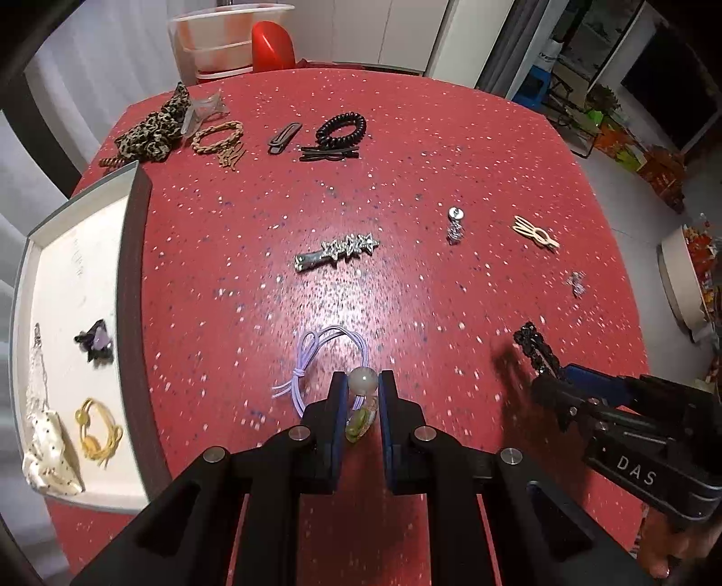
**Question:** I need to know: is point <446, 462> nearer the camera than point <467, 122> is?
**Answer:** Yes

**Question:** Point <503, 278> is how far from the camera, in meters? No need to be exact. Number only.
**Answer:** 0.22

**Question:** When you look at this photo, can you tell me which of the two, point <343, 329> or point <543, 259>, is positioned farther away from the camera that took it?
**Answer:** point <543, 259>

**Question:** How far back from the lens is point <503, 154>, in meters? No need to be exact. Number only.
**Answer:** 0.28

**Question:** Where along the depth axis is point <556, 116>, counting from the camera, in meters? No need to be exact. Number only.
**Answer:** 1.46

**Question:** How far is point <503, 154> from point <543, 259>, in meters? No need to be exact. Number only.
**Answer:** 0.15

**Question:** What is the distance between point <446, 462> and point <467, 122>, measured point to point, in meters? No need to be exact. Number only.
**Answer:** 0.38

